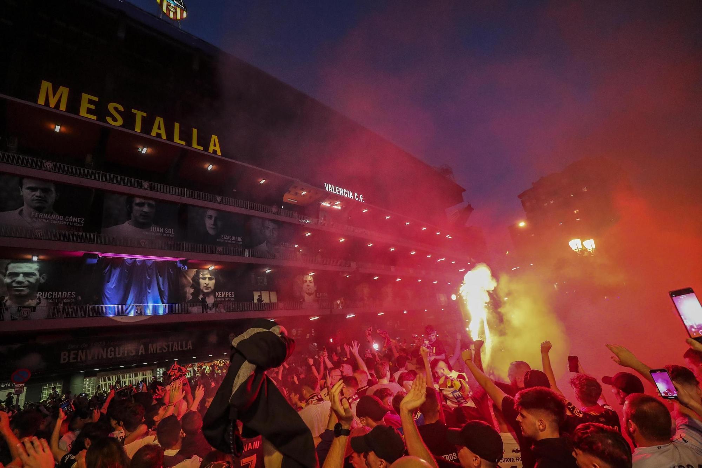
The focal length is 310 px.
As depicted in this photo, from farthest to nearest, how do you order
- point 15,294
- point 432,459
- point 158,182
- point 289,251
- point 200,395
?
point 289,251, point 158,182, point 15,294, point 200,395, point 432,459

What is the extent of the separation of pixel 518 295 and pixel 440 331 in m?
15.6

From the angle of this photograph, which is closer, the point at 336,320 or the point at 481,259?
the point at 336,320

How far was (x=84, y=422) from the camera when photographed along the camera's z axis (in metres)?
5.44

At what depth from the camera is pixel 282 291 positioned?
20500 mm

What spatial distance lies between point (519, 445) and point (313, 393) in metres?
2.60

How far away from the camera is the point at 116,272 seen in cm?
1425

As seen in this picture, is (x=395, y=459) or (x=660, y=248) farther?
(x=660, y=248)

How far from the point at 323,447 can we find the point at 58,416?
3.24 meters

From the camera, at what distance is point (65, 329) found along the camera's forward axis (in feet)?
42.3

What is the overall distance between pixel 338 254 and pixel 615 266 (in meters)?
17.9

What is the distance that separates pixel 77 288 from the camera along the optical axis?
13.5 m

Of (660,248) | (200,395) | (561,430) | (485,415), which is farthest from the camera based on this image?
(660,248)

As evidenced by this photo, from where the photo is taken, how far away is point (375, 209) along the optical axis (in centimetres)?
2792

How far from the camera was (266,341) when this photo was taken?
59.7 inches

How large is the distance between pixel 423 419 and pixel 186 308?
15249 mm

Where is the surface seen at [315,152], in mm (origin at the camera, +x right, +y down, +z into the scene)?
(-2938, -6650, 25219)

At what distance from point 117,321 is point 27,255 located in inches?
172

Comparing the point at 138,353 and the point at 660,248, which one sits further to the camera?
the point at 138,353

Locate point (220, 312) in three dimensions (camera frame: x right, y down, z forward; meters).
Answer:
(-6.93, 4.16, 16.41)

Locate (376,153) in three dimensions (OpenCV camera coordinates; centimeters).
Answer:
(283, -890, 3434)

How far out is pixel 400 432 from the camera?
341cm

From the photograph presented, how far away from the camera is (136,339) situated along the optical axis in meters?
14.3
